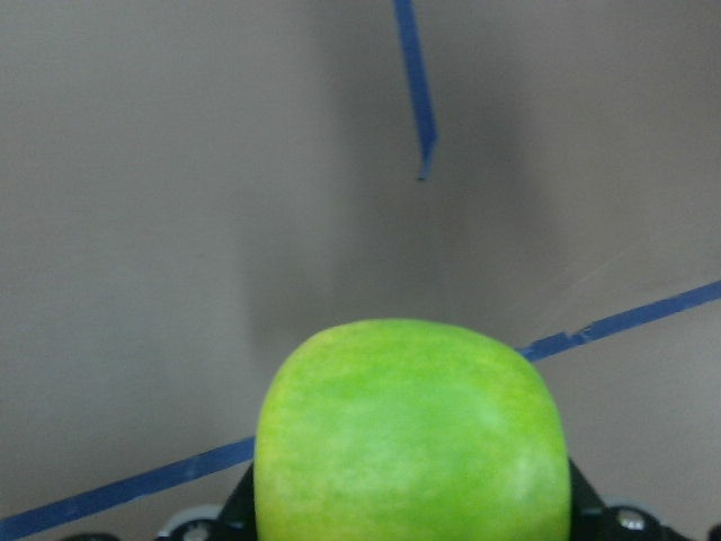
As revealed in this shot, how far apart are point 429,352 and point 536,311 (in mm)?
145

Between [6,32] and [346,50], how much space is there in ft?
0.466

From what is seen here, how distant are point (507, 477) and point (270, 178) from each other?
165 millimetres

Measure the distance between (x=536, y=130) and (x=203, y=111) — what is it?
0.540 feet

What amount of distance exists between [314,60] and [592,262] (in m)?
0.175

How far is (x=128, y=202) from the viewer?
0.224 meters

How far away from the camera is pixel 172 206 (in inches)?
8.98

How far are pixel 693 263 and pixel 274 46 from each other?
0.830 ft

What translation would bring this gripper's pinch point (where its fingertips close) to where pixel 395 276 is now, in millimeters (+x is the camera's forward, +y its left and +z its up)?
(92, -3, 55)

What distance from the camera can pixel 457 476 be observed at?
0.401 ft

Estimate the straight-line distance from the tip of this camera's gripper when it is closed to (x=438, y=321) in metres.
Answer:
0.106

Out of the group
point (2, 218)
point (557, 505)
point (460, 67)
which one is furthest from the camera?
point (460, 67)

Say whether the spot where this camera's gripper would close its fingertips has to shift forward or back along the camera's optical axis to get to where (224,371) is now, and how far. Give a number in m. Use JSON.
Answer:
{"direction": "forward", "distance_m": 0.074}

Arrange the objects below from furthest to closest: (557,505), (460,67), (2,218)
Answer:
1. (460,67)
2. (2,218)
3. (557,505)

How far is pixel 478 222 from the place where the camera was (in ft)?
0.861

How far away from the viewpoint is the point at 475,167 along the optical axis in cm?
26.2

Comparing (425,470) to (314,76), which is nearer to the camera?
(425,470)

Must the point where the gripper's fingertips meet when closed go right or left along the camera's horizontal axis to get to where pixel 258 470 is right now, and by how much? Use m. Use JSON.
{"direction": "left", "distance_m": 0.039}

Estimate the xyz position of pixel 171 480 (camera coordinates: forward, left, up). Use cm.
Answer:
(22.9, 8.4, -9.1)

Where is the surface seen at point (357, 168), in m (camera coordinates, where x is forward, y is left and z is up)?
(0.247, 0.003, 0.049)

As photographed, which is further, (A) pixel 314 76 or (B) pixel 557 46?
(B) pixel 557 46

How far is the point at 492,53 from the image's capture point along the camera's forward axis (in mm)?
263

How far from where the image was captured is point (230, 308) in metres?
0.234

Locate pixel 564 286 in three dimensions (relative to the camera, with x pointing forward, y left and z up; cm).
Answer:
(27.4, -10.6, -0.7)

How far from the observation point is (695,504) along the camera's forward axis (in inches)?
11.70

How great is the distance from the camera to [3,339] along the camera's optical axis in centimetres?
21.3
